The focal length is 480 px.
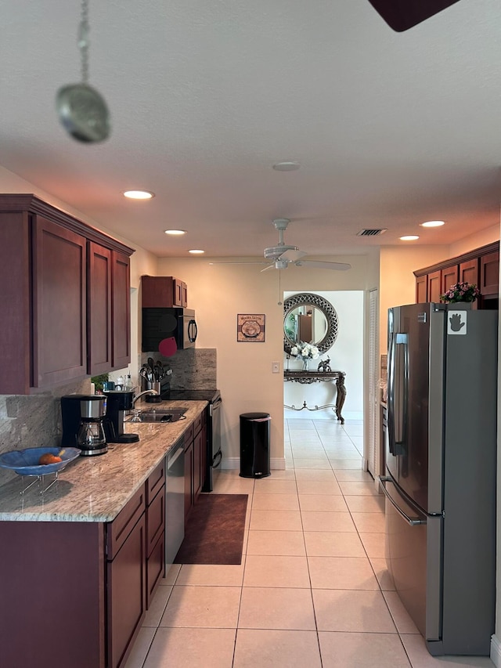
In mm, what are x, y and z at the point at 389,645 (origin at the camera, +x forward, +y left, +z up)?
(2584, -742, -1664)

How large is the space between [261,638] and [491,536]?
1348 mm

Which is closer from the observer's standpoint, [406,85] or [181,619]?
[406,85]

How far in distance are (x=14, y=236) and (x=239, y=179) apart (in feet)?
3.91

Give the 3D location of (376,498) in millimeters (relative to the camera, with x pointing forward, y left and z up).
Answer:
(4750, -1234, -1614)

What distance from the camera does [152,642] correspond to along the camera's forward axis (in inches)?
102

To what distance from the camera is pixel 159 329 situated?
5.07m

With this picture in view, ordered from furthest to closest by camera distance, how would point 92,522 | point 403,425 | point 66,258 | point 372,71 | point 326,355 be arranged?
point 326,355, point 403,425, point 66,258, point 92,522, point 372,71

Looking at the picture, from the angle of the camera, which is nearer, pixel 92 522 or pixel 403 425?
pixel 92 522

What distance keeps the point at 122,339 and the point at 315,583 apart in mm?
2084

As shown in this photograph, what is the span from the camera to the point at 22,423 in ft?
8.55

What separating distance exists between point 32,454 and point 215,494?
108 inches

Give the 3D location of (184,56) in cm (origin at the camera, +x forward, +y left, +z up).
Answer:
(142, 19, 81)

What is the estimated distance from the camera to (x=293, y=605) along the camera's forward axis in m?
2.94

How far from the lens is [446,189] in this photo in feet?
9.28

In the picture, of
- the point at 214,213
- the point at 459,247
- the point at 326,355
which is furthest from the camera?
the point at 326,355

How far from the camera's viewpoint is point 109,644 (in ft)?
6.64

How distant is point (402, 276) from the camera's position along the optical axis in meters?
4.90

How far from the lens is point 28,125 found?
1.91 m

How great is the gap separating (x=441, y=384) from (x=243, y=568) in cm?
194

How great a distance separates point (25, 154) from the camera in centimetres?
224

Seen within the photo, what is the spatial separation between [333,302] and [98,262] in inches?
245

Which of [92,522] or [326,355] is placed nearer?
[92,522]
